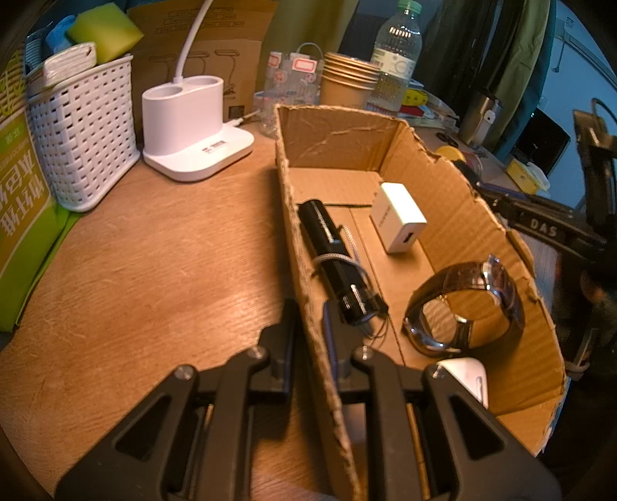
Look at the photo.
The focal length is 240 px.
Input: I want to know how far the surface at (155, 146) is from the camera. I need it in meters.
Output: The depth is 0.17 meters.
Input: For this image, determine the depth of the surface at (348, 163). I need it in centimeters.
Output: Looks like 22 centimeters.
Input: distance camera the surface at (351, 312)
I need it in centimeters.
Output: The camera is 12 centimeters from the surface at (351, 312).
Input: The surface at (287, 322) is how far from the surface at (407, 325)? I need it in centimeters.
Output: Estimated: 7 centimeters.
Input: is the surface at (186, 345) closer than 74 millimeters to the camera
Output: no
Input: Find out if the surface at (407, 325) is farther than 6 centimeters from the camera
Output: yes
